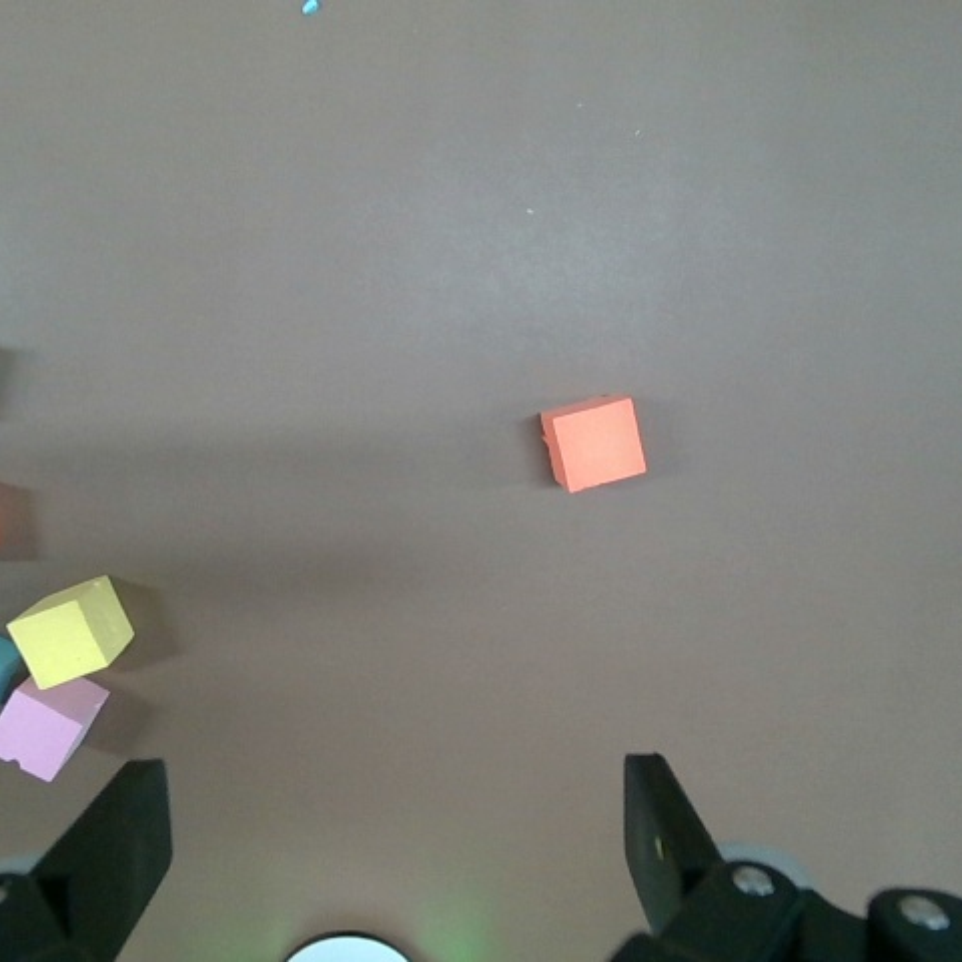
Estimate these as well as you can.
From the viewpoint of this photo, the orange block is 58.5 cm away.
To line the gripper up with the orange block, it needs to move 12.2 cm right.
In the wrist view, the vertical jog that puts the tool tip in line with the orange block is 4.2 cm up.
